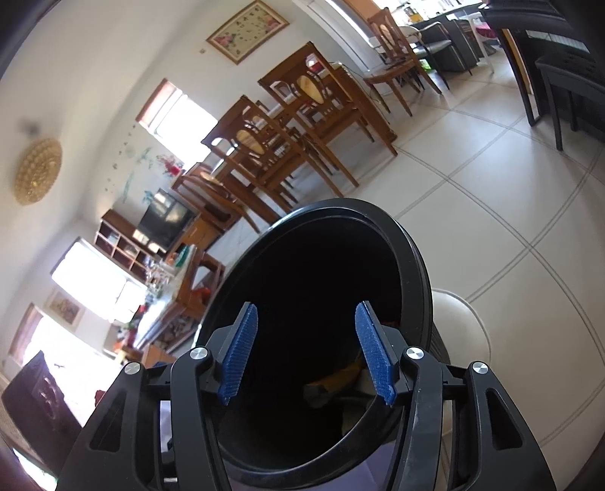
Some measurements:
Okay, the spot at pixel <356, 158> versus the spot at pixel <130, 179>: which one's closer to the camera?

the spot at pixel <356, 158>

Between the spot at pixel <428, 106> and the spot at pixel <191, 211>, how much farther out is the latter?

5.6 ft

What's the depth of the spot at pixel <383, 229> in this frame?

0.6 ft

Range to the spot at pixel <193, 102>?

8.6 ft

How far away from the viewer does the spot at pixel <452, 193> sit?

3.3 ft

